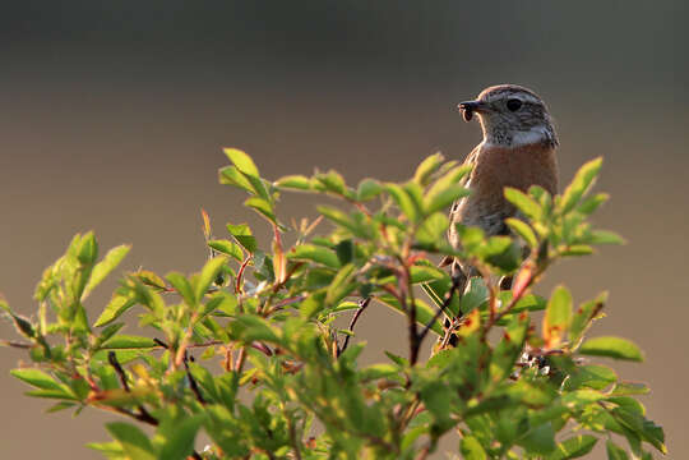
The thin twig at <440, 309> is how far from the camera? Answer in a sentence.
I'd say 18.4 inches.
Could you estimate how far the dark branch at <125, 386> is from the camera? Tell me briefly.
Estimated at 18.9 inches.
